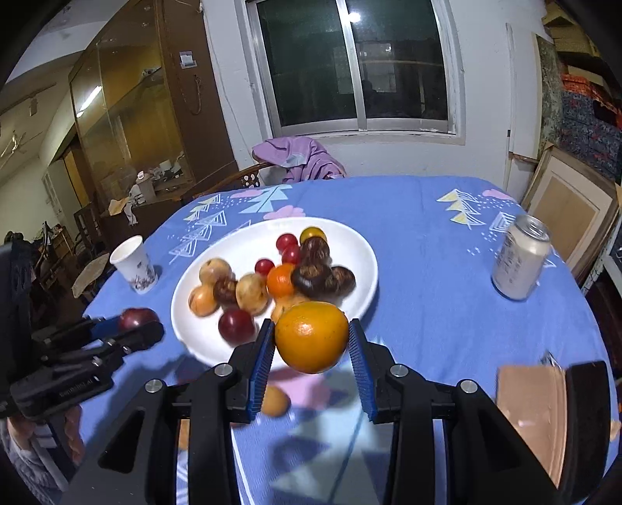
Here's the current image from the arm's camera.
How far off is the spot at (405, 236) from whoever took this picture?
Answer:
Depth: 0.345 metres.
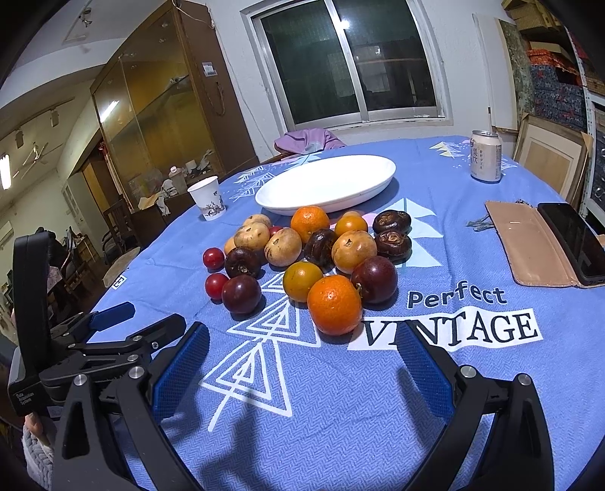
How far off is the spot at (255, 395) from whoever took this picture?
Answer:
Depth: 0.143 metres.
